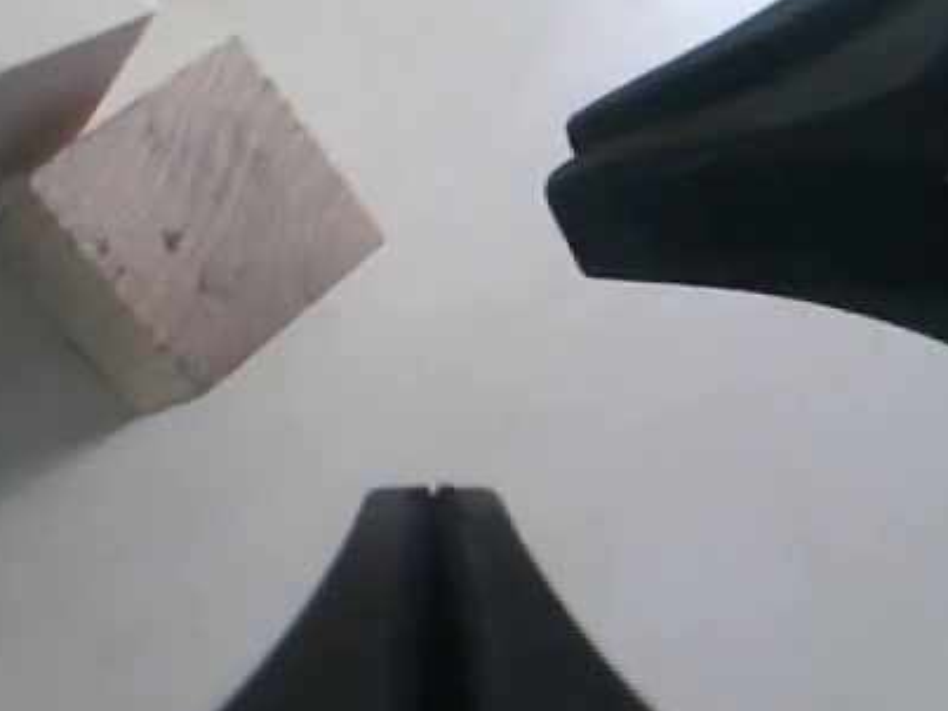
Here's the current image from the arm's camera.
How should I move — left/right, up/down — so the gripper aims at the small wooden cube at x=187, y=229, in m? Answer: The move is 0.045 m left and 0.005 m up.
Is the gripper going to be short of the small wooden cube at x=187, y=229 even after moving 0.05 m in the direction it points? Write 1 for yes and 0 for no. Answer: 1
